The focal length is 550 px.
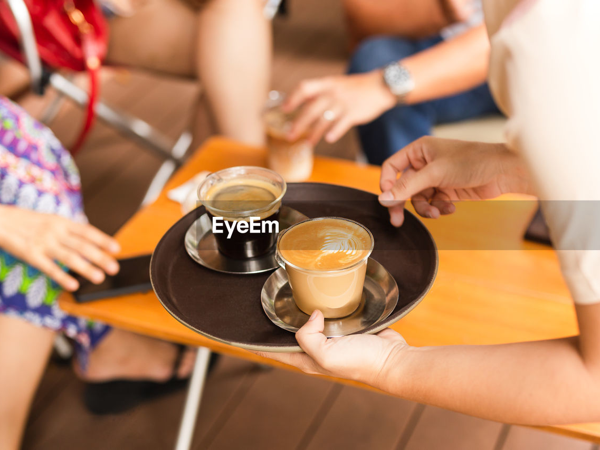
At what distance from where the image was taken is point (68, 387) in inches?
53.5

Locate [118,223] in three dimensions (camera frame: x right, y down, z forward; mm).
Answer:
(-604, -4, 1840)

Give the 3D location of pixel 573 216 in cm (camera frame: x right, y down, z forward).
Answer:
(19, -1, 38)

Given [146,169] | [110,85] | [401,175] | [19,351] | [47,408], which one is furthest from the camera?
[110,85]

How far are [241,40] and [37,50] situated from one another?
522 mm

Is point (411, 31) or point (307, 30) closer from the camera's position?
point (411, 31)

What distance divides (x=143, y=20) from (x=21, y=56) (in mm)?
336

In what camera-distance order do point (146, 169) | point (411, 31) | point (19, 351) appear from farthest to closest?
point (146, 169) > point (411, 31) > point (19, 351)

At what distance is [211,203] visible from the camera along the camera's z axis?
0.61m

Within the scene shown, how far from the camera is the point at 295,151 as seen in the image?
44.4 inches

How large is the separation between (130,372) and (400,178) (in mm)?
889

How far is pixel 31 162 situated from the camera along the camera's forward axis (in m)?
1.09

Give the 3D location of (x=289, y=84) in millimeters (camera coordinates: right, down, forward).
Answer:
(-46, -637, 2508)

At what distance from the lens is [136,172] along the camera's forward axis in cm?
208

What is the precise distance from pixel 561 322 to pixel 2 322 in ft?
3.13

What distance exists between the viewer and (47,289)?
101 cm

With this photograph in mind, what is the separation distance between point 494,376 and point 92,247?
0.65 meters

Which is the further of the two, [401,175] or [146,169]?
[146,169]

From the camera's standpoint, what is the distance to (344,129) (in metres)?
1.17

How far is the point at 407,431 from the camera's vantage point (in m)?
1.23

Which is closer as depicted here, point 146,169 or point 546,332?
point 546,332

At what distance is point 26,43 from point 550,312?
130 cm

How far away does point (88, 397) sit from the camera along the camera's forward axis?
50.7 inches
